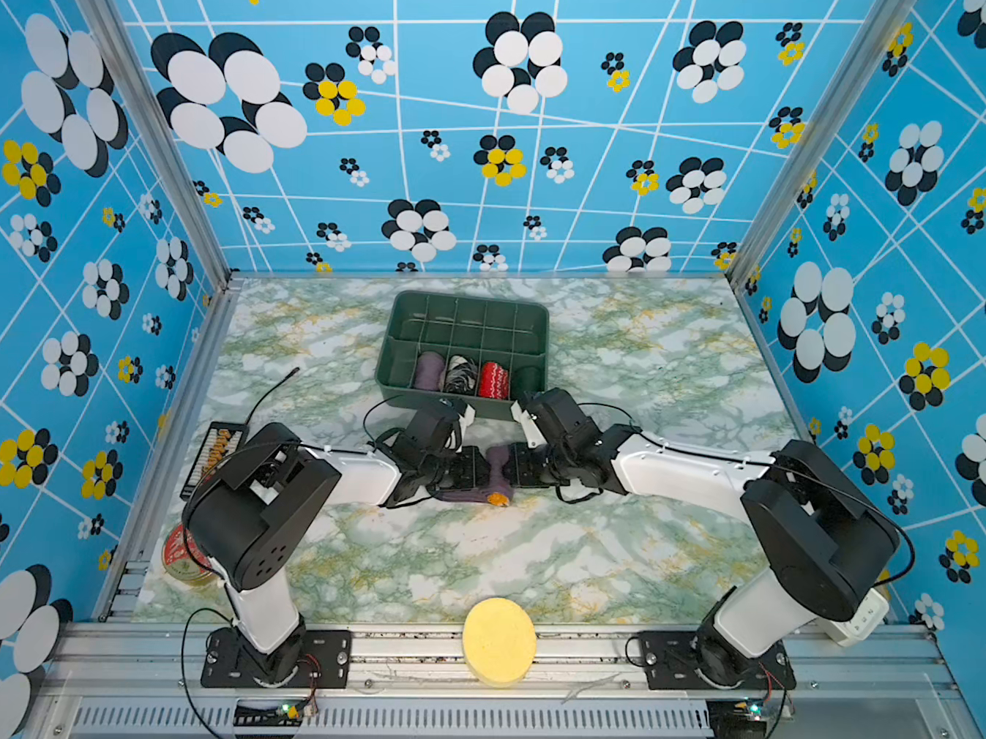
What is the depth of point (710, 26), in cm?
85.6
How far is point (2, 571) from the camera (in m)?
0.668
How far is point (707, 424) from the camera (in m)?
0.985
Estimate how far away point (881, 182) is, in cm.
85.9
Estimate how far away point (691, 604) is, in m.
0.801
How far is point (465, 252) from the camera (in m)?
1.221
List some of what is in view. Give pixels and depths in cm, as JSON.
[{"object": "yellow round sponge", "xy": [500, 639], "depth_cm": 73.7}, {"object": "black white rolled sock", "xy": [461, 374], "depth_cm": 97.8}, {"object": "purple rolled sock", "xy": [430, 364], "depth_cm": 99.8}, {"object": "aluminium front rail", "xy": [144, 682], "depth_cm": 73.6}, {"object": "red rolled sock", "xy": [495, 378], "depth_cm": 98.4}, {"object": "green rolled sock", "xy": [525, 378], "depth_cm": 98.7}]
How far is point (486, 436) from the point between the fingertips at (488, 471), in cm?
7.5
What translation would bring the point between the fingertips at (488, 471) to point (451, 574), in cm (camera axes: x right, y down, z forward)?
-6.5, 13.4, -8.9
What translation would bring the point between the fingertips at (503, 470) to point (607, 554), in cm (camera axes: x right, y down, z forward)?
15.6, 11.5, -5.9
